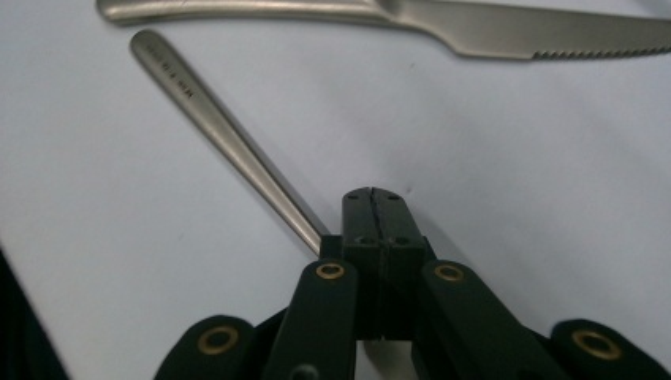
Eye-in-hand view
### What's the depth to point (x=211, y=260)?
11.4 cm

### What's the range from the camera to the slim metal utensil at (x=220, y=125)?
12.2 cm

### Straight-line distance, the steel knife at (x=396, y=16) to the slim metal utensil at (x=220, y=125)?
7.5 cm

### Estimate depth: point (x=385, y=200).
9.0 cm

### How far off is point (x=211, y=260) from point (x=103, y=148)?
6.0 cm

